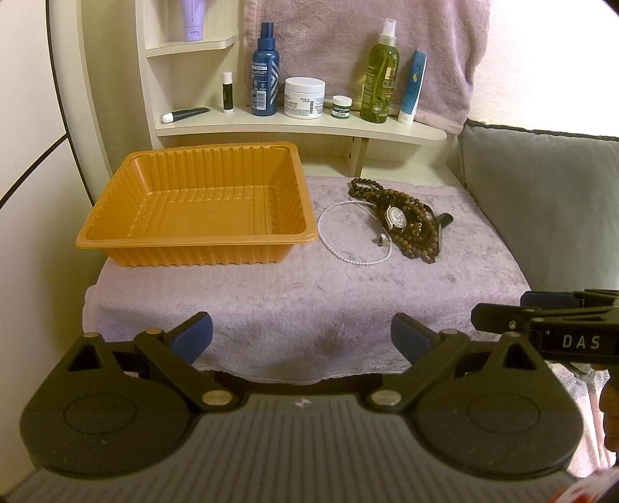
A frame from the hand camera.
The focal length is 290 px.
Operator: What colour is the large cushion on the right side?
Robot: The cushion is grey.
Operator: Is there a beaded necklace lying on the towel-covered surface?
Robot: Yes, there is.
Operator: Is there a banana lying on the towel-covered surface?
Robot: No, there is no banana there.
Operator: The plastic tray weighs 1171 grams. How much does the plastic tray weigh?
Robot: 1171 grams
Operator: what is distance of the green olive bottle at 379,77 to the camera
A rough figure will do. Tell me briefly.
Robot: I'd estimate 385 millimetres.
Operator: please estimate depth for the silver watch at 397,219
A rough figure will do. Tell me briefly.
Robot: Around 369 millimetres.
